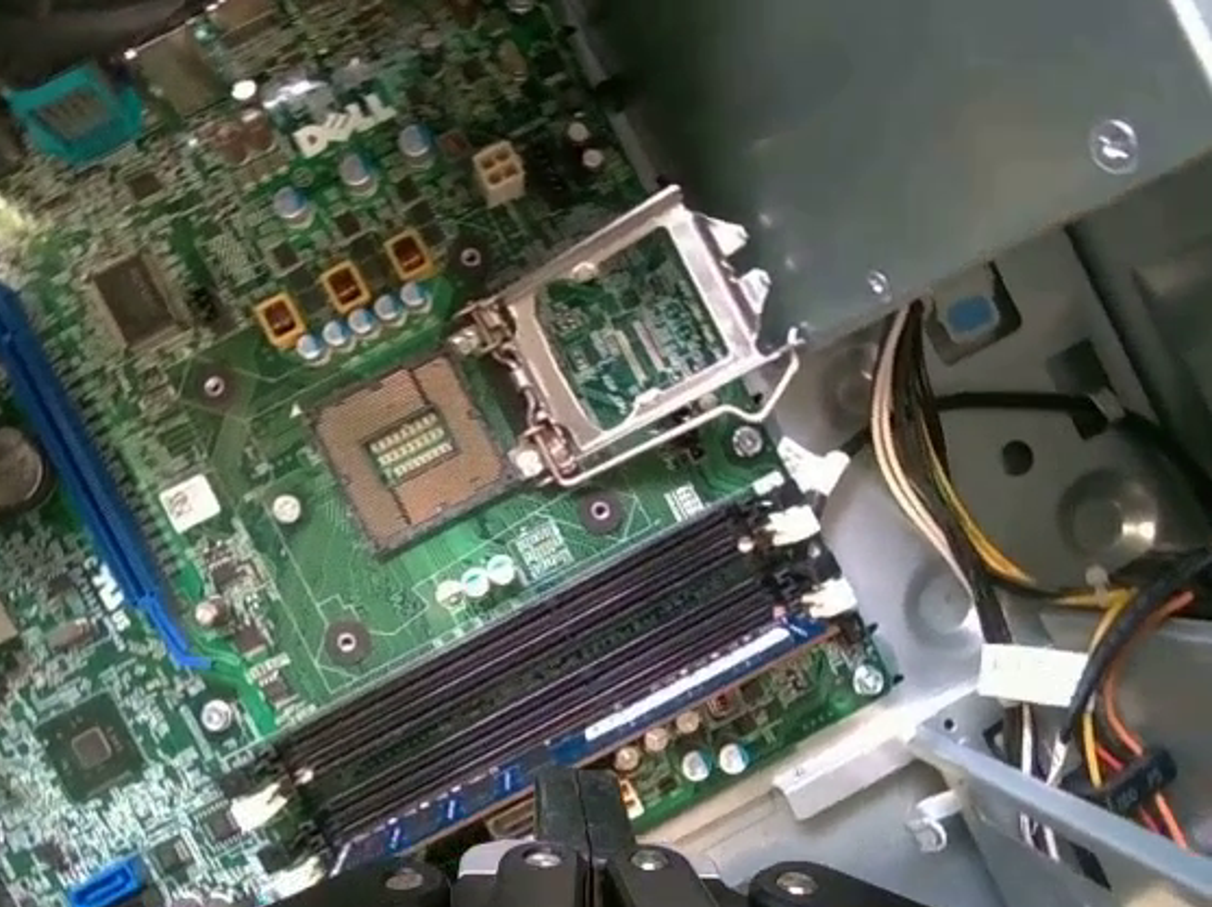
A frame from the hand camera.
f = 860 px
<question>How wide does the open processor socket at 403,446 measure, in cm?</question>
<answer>~4.0 centimeters</answer>
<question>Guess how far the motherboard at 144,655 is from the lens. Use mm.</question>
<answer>~224 millimeters</answer>
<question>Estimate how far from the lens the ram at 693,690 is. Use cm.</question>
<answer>~19.6 centimeters</answer>
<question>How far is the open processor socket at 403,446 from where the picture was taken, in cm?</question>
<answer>~22.5 centimeters</answer>
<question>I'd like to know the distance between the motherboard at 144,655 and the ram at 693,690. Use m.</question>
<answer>~0.140 meters</answer>
